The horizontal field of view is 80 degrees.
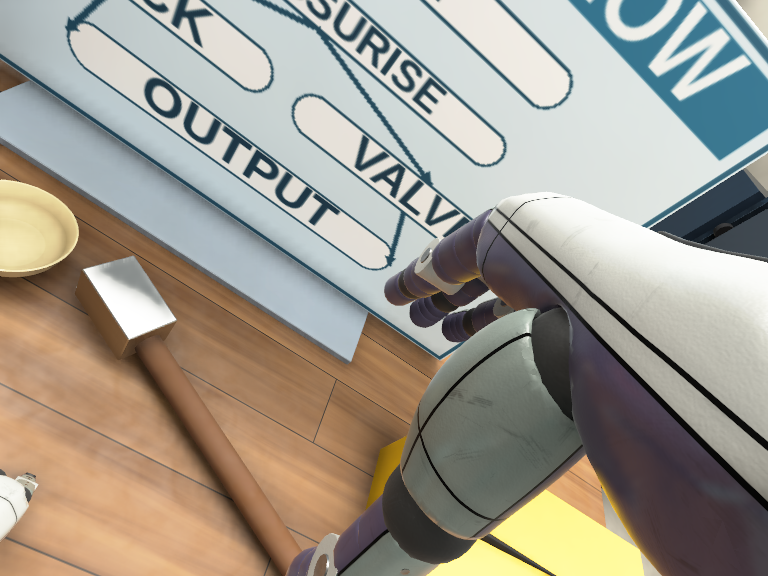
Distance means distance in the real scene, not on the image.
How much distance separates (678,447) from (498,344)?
3.4cm

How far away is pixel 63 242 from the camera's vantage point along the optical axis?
19.85 inches

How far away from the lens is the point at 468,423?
0.08 meters

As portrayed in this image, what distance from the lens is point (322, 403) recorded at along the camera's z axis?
0.61 metres

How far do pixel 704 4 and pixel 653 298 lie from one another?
0.47 metres

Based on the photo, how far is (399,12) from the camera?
0.45 meters

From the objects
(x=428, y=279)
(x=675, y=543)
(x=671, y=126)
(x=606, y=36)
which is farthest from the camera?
(x=671, y=126)

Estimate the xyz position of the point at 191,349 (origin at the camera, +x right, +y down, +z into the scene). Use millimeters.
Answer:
(-227, 73, 544)

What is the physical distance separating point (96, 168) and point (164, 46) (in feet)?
0.58

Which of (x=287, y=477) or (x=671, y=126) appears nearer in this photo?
(x=671, y=126)

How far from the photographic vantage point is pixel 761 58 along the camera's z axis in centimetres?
41.0

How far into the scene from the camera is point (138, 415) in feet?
1.55

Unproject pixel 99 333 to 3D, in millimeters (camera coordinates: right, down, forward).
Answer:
(-304, 49, 493)

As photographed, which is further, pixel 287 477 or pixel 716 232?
pixel 716 232

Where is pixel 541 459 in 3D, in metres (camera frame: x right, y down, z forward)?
(0.027, 0.030, 0.080)

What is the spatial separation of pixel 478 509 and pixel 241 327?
552 mm

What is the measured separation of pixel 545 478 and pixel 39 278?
565 mm

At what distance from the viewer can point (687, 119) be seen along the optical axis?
45.5cm

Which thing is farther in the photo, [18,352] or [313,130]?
[313,130]

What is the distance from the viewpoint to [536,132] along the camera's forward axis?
1.623 feet

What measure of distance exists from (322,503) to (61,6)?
0.64 meters

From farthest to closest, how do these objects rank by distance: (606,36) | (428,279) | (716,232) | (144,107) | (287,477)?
(716,232) > (144,107) > (287,477) > (606,36) > (428,279)

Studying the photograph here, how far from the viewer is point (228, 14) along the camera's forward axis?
485 millimetres
